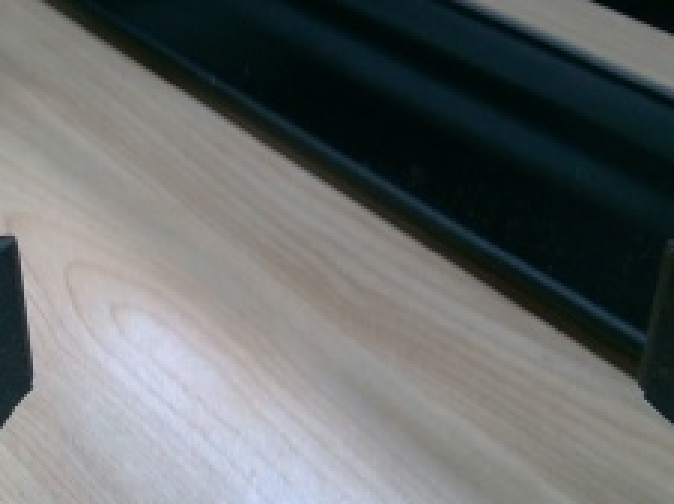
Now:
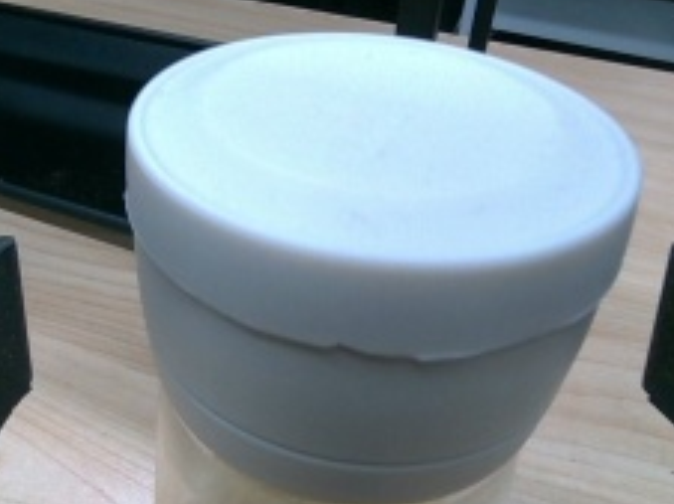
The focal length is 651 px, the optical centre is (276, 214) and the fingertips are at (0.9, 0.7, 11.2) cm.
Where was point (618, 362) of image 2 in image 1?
out of view
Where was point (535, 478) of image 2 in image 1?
out of view
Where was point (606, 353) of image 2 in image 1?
out of view
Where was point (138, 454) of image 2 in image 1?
out of view
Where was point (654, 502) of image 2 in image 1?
out of view
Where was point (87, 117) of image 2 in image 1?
[431, 101]
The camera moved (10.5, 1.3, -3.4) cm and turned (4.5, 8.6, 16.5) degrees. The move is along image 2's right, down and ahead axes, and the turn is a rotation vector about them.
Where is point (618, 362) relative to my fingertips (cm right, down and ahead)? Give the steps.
Same point in image 1: out of view, so can't triangulate
Depth by eye ≈ 23.3 cm
Right of the camera ≈ 12.4 cm
Down from the camera ≈ 5.4 cm
From the fingertips = (right, down, depth) - fingertips = (12.4, 5.4, 23.3) - (0.9, 0.7, 11.2) = (11.5, 4.7, 12.1) cm
Between the fingers? no
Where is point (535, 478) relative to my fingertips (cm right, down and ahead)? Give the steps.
Same point in image 1: out of view, so can't triangulate
Depth by eye ≈ 19.4 cm
Right of the camera ≈ 7.8 cm
Down from the camera ≈ 8.0 cm
From the fingertips = (right, down, depth) - fingertips = (7.8, 8.0, 19.4) - (0.9, 0.7, 11.2) = (6.9, 7.3, 8.2) cm
Between the fingers? no
